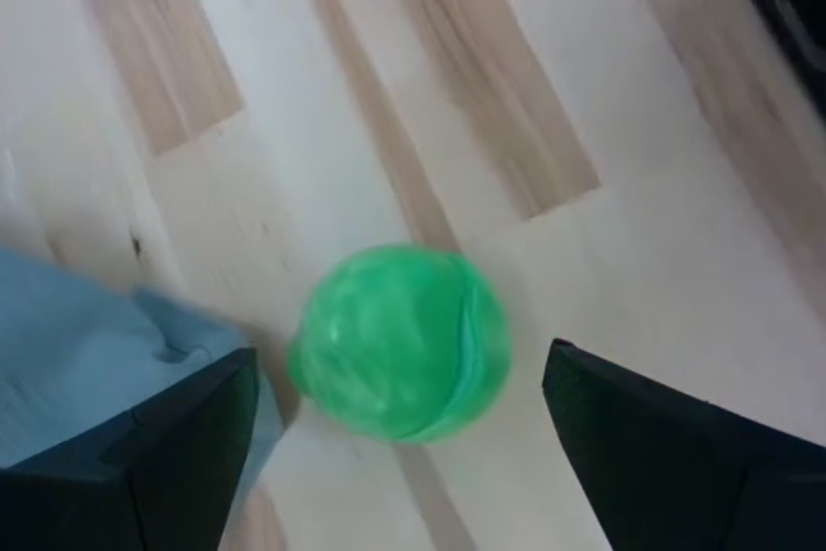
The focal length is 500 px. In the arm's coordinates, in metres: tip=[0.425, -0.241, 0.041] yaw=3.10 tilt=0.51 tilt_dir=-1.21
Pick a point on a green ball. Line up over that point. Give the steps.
Green ball: pixel (399, 346)
Going straight down, the gripper lands at: (397, 366)
Gap right in the image ≈ 0.001 m
Gap up in the image ≈ 0.004 m
Image right, in the arm's axes = (cos(yaw), sin(yaw)) = (cos(3.10), sin(3.10)) = (-0.999, 0.042)
Image up, in the arm's axes = (-sin(yaw), cos(yaw)) = (-0.042, -0.999)
Move = gap right * image right + gap up * image up = 0.001 * (-0.999, 0.042) + 0.004 * (-0.042, -0.999) = (-0.001, -0.004) m
Target = tip + move = (0.425, -0.241) + (-0.001, -0.004) = (0.424, -0.245) m
Distance to move = sqrt((-0.001)^2 + (-0.004)^2) = 0.004 m
Lined up before moving (within 0.02 m)? 0.004 < 0.02, so yes
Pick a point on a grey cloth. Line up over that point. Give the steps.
Grey cloth: pixel (16, 354)
Going straight down, the gripper lands at: (397, 366)
Gap right in the image ≈ -0.107 m
Gap up in the image ≈ 0.003 m
Image right, in the arm's axes = (cos(yaw), sin(yaw)) = (cos(3.10), sin(3.10)) = (-0.999, 0.042)
Image up, in the arm's axes = (-sin(yaw), cos(yaw)) = (-0.042, -0.999)
Move = gap right * image right + gap up * image up = -0.107 * (-0.999, 0.042) + 0.003 * (-0.042, -0.999) = (0.107, -0.007) m
Target = tip + move = (0.425, -0.241) + (0.107, -0.007) = (0.532, -0.248) m
Distance to move = sqrt(0.107^2 + (-0.007)^2) = 0.107 m
Lined up before moving (within 0.02 m)? 0.107 >= 0.02, so no
